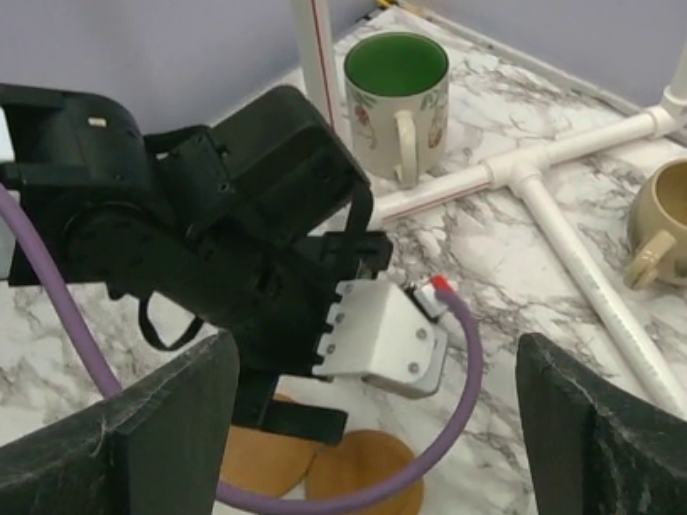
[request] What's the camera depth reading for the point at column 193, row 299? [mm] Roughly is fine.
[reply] 348 mm
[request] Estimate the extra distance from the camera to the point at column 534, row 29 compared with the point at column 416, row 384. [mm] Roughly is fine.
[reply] 421 mm
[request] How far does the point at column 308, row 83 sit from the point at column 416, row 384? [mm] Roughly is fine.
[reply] 254 mm
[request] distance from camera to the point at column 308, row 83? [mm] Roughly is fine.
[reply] 504 mm
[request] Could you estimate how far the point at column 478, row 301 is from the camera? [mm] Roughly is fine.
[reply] 598 mm
